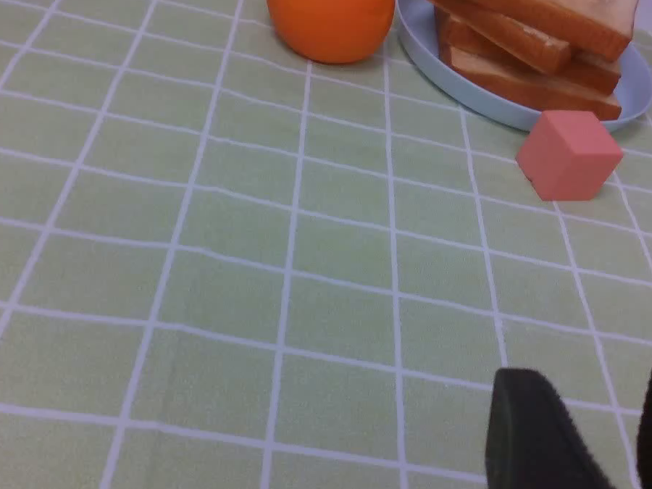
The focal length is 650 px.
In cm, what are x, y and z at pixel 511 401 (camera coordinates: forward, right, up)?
(10.1, 2.9, -2.5)

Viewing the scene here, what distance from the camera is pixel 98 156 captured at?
0.300 m

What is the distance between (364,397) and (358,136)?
16.2 centimetres

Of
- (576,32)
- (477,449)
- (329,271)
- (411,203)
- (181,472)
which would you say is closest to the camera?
(181,472)

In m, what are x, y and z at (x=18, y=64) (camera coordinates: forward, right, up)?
(0.329, -0.151, 0.089)

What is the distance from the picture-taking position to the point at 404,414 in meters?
0.247

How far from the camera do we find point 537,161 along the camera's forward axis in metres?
0.364

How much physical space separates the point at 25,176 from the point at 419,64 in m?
0.243

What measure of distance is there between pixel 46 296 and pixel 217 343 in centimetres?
6.4

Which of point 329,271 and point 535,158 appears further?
point 535,158

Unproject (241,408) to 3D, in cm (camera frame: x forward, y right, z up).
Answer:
(23.3, -3.0, -5.9)

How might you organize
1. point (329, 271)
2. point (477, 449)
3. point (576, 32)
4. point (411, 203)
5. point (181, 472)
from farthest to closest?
1. point (576, 32)
2. point (411, 203)
3. point (329, 271)
4. point (477, 449)
5. point (181, 472)

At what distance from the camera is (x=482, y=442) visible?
247 mm

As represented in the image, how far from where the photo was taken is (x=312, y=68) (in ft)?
1.294

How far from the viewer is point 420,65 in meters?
0.413

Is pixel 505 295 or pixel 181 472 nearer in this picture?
pixel 181 472

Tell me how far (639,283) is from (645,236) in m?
0.041

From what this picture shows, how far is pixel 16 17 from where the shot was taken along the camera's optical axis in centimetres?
35.4

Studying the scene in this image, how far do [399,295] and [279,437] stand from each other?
8.9cm

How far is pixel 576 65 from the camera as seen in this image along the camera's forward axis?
16.08 inches

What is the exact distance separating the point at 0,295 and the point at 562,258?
0.840 ft

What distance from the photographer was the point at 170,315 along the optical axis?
9.91 inches

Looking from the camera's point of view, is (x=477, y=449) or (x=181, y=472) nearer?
(x=181, y=472)
